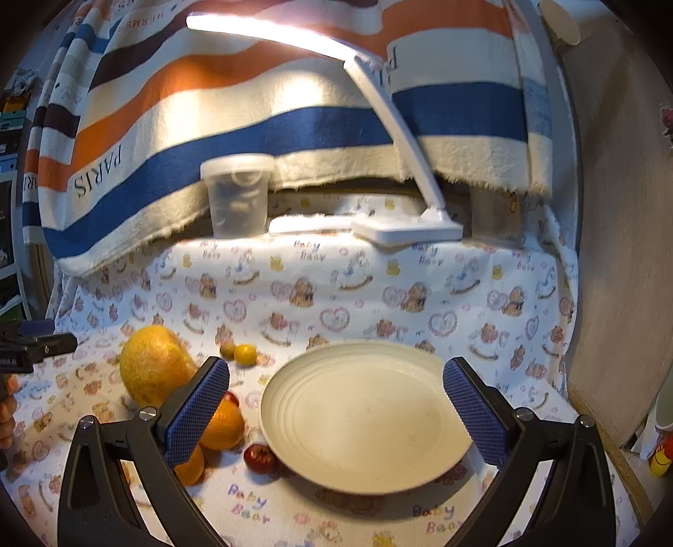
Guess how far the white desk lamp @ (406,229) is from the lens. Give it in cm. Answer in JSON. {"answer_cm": 25.9}
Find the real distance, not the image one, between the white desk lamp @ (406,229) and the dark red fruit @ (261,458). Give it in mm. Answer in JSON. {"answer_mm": 249}
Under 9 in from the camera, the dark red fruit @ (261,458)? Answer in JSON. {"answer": true}
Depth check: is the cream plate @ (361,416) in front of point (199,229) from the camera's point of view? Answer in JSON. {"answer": true}
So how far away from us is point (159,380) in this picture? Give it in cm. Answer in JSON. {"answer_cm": 16.5}
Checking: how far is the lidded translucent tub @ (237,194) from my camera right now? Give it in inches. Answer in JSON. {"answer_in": 11.5}
